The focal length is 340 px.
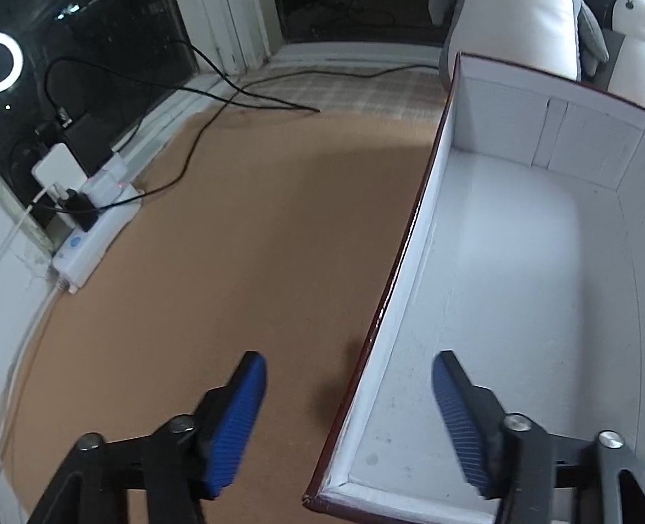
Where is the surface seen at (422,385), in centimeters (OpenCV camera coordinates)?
(5.7, 7.2, 18.0)

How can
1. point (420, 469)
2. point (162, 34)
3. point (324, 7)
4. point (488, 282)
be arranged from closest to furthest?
point (420, 469), point (488, 282), point (162, 34), point (324, 7)

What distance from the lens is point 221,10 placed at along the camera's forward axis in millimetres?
403

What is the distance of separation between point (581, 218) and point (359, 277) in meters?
0.202

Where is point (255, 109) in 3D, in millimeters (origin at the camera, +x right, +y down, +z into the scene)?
(-90, -198, 404)

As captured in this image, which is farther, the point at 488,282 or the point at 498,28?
the point at 498,28

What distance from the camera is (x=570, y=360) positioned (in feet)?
0.546

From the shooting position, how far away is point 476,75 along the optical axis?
8.92 inches

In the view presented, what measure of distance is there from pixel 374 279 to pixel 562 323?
136 mm

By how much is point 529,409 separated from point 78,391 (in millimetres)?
331

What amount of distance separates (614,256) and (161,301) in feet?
1.221

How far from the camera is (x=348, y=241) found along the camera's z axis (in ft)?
0.822

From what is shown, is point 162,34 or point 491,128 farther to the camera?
point 162,34

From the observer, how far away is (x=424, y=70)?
1.356ft

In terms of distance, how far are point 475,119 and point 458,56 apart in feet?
0.213

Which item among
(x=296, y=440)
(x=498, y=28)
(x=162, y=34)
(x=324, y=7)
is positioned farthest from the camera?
(x=324, y=7)

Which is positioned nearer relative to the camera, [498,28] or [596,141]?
[596,141]

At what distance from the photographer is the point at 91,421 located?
19.5cm

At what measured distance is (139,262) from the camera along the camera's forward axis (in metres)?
0.278

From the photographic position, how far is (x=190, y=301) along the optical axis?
243mm

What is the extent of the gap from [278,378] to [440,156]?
16.6cm

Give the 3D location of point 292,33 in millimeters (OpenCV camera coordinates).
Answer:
(-60, -396, 488)

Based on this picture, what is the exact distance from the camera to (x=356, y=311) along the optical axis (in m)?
0.216
